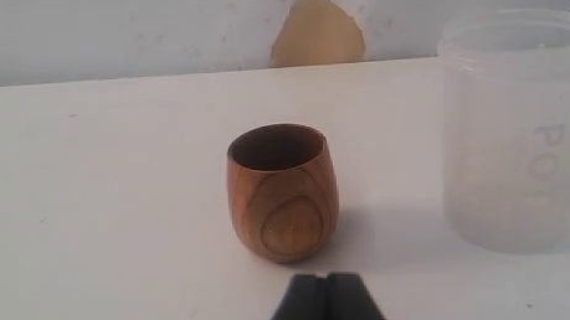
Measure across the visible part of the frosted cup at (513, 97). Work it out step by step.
Physical span ~ 16.1 cm
Endpoints: (485, 247), (530, 10)
Span in pixels = sqrt((530 - 485)**2 + (247 - 10)**2) = 241 px
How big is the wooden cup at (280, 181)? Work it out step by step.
Physical span ~ 9.2 cm
Endpoints: (271, 125), (294, 261)
Span in pixels = sqrt((294 - 271)**2 + (261 - 125)**2) = 138 px
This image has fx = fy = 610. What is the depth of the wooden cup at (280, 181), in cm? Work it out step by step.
Depth = focal length * physical span / span in pixels = 610 * 9.2 / 138 = 40.7 cm
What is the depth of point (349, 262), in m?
0.406
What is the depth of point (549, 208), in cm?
39.1
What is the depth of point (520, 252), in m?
0.403
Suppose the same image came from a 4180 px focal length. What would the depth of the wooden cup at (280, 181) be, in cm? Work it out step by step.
Depth = focal length * physical span / span in pixels = 4180 * 9.2 / 138 = 278.7 cm
